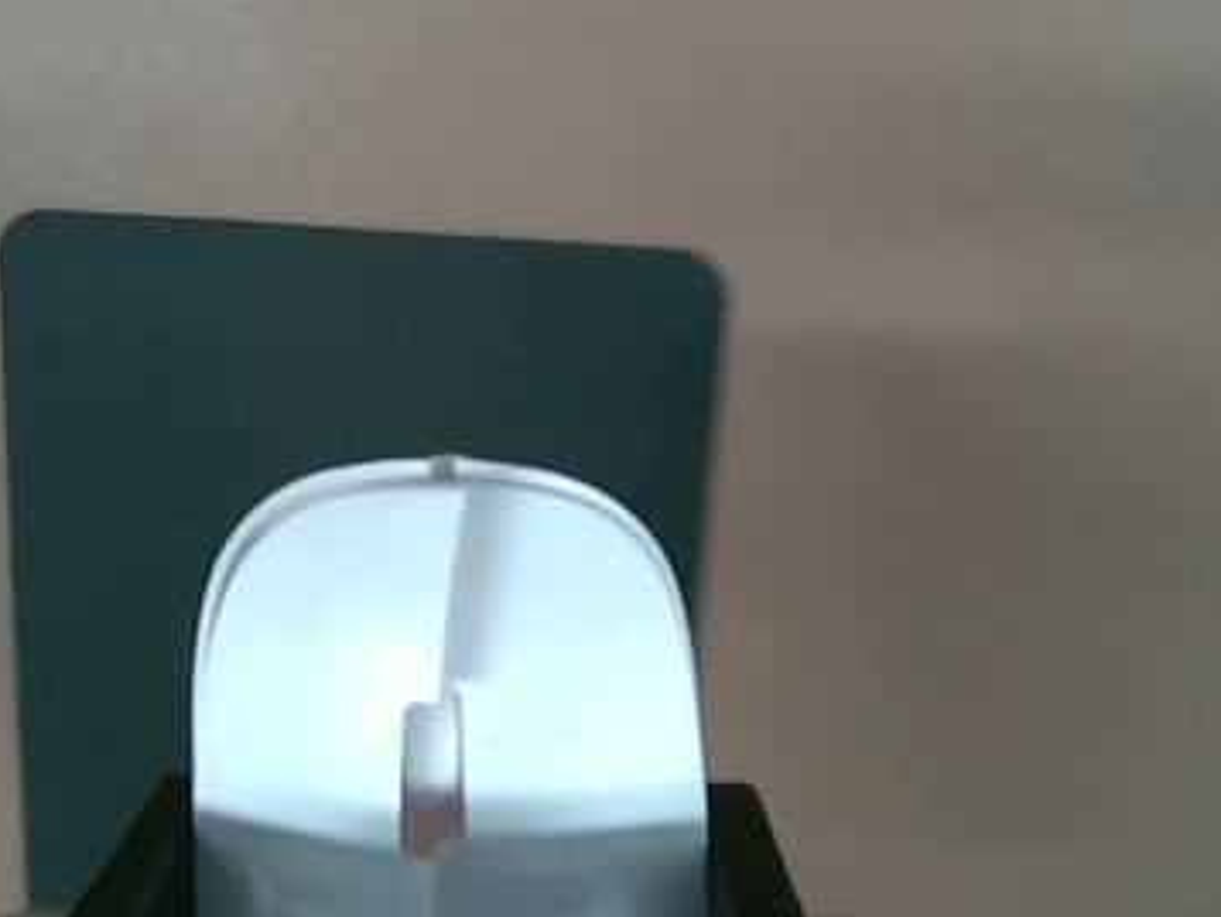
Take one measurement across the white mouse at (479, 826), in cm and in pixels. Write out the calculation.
Physical size ≈ 5.2 cm
Edge pixels: (196, 826), (702, 826)
Size in pixels = 702 - 196 = 506 px
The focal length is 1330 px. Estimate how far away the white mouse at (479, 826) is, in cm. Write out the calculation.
Depth = focal length × physical size / size in pixels = 1330 × 5.2 / 506 = 13.7 cm
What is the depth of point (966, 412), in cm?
28.5
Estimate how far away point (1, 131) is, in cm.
29.3
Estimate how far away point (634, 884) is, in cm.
13.4
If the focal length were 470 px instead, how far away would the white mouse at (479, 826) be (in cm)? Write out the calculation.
Depth = focal length × physical size / size in pixels = 470 × 5.2 / 506 = 4.8 cm
